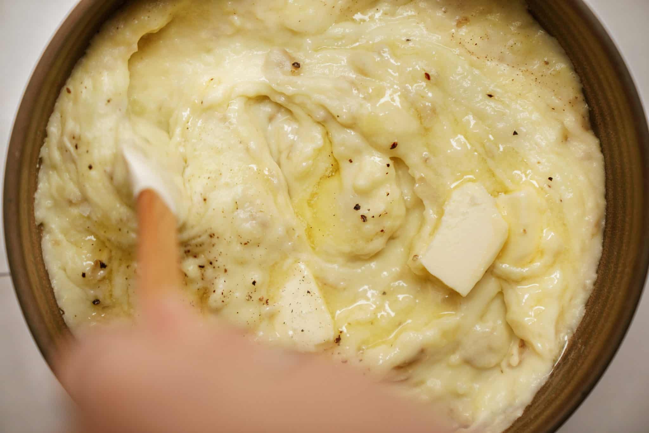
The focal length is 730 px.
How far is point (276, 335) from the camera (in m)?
0.28
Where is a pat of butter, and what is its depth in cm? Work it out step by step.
Position in the image: (466, 239)
Opposite edges: (450, 287), (483, 187)
Size in pixels = √((483 - 450)² + (287 - 187)²) = 105 px
True size ≈ 3.8 cm
Distance = focal length · true size / size in pixels = 730 · 3.8 / 105 = 26.4 cm
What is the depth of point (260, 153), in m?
0.28
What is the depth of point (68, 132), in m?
0.25
